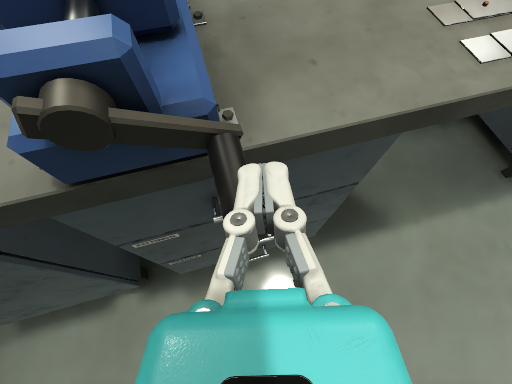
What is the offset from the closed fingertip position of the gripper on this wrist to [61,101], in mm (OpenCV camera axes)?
(-88, -37, -15)

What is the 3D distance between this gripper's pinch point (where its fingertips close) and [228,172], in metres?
0.026

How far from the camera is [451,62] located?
0.274 metres

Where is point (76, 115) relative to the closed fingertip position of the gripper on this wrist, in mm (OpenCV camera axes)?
(-84, -32, -11)

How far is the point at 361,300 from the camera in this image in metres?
0.948

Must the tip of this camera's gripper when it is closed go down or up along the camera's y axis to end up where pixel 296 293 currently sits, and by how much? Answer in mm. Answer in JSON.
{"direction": "down", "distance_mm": 28}

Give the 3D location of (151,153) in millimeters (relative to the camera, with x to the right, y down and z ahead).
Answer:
(-83, -30, 193)

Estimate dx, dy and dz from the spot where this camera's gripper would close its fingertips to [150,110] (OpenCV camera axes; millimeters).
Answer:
(-67, -46, 25)

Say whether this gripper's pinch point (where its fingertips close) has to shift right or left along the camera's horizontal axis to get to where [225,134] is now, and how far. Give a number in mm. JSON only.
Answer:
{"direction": "left", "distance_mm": 22}

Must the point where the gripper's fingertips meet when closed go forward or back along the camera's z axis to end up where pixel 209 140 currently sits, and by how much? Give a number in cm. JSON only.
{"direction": "forward", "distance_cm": 2.8}

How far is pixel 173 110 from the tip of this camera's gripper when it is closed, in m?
0.094

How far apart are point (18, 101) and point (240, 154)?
0.101 metres

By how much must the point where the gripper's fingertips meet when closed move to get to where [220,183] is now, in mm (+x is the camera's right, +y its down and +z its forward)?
(-24, -3, 16)

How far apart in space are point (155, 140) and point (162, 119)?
0.045 feet

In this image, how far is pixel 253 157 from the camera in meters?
0.239

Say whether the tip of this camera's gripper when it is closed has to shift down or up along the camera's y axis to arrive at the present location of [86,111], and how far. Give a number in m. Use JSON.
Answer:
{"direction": "up", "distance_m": 0.034}

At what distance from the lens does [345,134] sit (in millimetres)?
248

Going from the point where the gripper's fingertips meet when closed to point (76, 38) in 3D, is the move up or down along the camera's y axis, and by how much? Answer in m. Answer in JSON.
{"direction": "up", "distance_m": 0.067}

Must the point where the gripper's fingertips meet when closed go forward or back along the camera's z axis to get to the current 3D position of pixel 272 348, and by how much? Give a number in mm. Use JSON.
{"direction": "back", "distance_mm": 69}
